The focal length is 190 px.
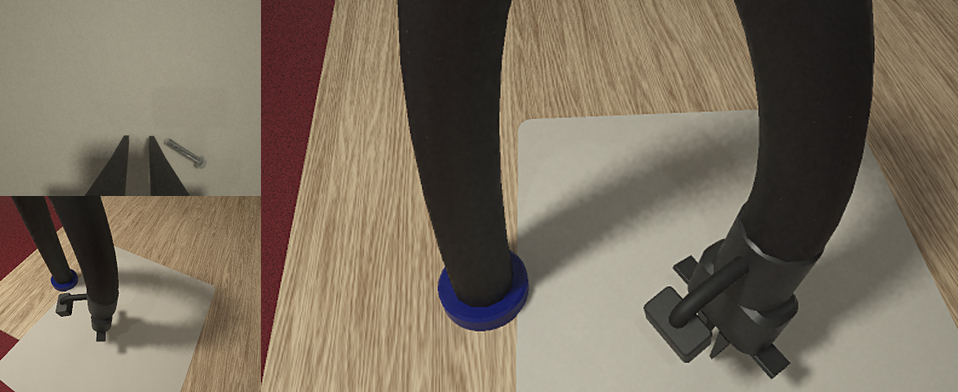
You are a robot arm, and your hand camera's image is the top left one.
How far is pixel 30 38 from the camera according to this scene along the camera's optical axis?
0.133 metres

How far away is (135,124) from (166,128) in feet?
0.079

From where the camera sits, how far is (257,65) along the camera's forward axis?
0.438ft

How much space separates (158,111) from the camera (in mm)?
143

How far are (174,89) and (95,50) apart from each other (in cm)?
6.4

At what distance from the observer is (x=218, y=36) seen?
0.130 meters

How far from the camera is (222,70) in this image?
13.5 cm

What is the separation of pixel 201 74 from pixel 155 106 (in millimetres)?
41

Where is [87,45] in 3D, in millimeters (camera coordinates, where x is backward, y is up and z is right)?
(-133, 37, -30)

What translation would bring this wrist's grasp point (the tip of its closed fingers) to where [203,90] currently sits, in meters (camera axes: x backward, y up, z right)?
(-0.001, 0.036, 0.049)

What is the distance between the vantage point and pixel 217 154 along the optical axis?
15.0 centimetres

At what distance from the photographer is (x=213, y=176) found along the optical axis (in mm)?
155

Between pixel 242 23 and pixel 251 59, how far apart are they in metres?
0.027

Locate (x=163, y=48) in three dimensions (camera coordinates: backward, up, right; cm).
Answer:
(-13.2, 3.5, 2.4)

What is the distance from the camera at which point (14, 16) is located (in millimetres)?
130

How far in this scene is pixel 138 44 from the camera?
0.132 meters

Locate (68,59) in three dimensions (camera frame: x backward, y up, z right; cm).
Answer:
(-13.5, 2.7, -4.4)

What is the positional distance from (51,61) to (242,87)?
142mm

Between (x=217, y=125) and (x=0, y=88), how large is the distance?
0.166m
